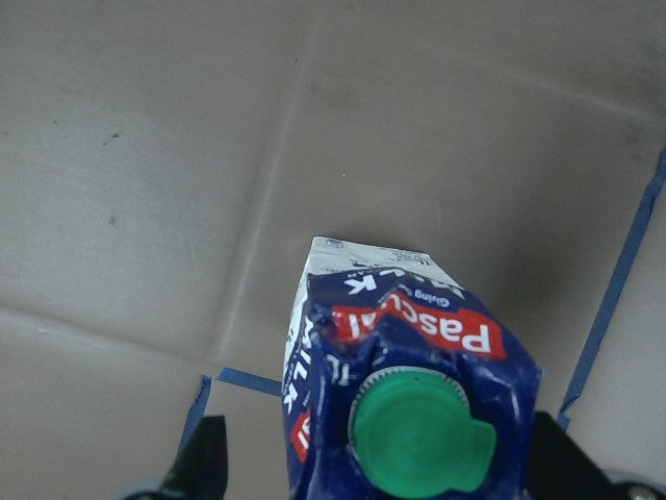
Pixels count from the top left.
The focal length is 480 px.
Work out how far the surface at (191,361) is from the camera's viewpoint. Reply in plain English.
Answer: The depth of the surface at (191,361) is 31cm.
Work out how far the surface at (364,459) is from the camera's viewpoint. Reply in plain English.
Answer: The depth of the surface at (364,459) is 12cm.
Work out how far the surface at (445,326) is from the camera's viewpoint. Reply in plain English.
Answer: The depth of the surface at (445,326) is 15cm.
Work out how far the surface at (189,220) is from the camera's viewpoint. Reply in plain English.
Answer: The depth of the surface at (189,220) is 30cm.
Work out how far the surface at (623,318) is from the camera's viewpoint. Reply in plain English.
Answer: The depth of the surface at (623,318) is 32cm.
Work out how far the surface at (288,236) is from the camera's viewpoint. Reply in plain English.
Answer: The depth of the surface at (288,236) is 30cm.
